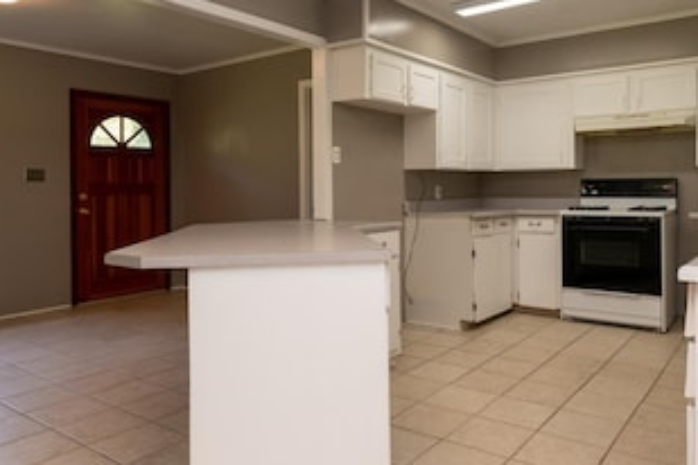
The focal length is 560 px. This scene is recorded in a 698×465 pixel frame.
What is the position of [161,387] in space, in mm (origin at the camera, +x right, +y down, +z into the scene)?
(-1068, 882, 3442)

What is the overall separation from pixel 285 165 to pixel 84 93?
2.21 m

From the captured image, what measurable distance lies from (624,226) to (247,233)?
3045mm

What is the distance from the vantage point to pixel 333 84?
3.87m

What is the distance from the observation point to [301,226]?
297 centimetres

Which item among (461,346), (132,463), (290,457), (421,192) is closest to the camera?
(290,457)

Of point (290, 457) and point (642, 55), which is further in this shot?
point (642, 55)

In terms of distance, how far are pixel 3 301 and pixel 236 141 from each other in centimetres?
254

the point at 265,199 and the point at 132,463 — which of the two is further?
the point at 265,199

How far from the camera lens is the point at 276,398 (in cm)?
192

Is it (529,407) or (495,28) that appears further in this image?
(495,28)

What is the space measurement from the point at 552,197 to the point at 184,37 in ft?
12.3

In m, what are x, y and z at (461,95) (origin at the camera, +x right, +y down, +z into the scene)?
(1.01, -1.21, 4.71)

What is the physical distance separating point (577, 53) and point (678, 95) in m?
0.94

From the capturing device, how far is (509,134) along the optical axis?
510 cm

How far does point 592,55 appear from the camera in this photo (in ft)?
15.0

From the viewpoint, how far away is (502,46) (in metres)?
5.10

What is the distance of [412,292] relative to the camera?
4666 mm

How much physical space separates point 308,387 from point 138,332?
3244 mm

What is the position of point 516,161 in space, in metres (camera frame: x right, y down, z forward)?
(1.59, -0.69, 5.07)

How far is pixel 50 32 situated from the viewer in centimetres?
499

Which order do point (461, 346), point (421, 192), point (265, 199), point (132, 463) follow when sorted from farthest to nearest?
point (265, 199) → point (421, 192) → point (461, 346) → point (132, 463)

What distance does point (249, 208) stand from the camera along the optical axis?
5.83 m
